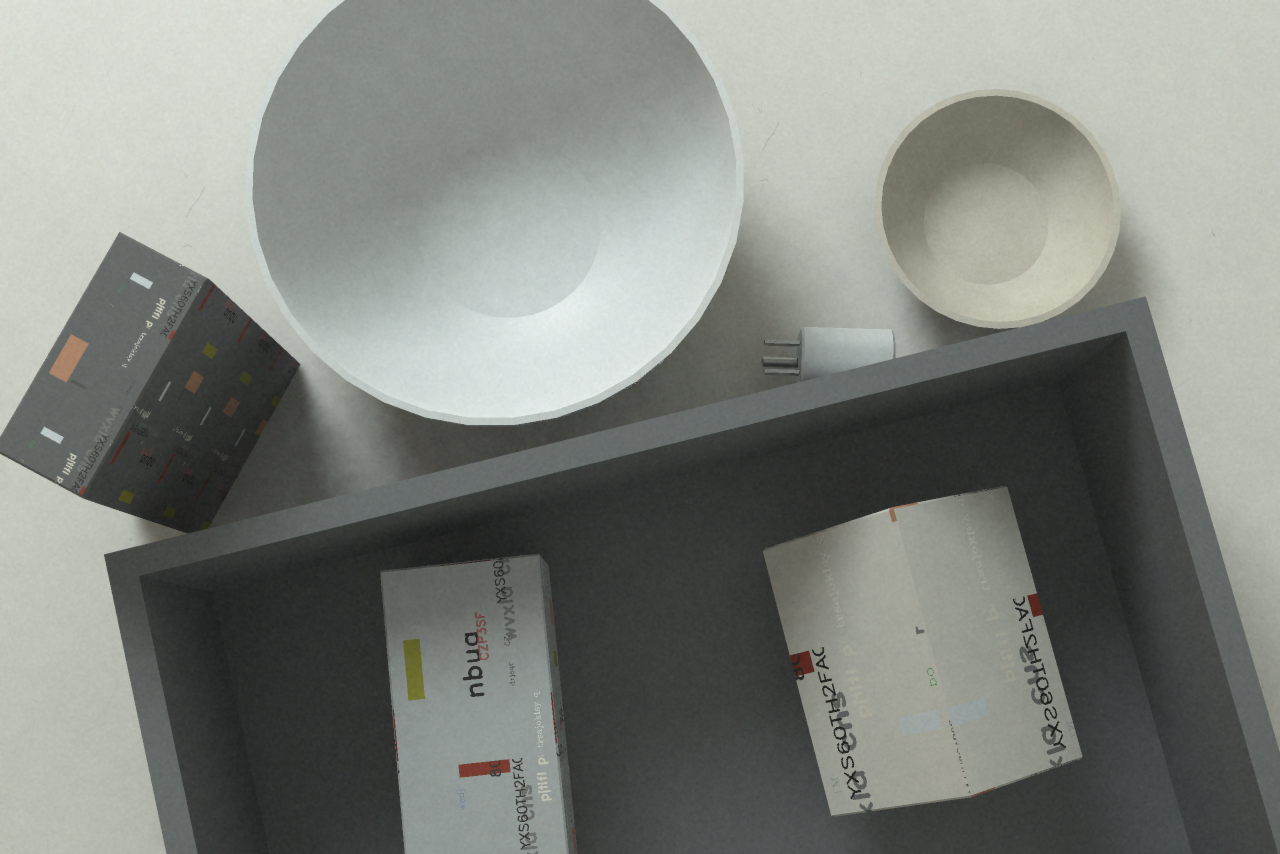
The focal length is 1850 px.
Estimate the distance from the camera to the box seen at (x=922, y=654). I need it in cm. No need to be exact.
70 centimetres.
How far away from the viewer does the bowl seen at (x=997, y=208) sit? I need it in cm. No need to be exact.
82 centimetres.
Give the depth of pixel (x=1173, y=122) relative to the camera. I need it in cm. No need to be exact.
83 centimetres.
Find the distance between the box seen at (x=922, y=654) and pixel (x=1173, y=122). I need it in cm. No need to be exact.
29 centimetres.
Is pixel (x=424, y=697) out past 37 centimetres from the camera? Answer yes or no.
Yes.
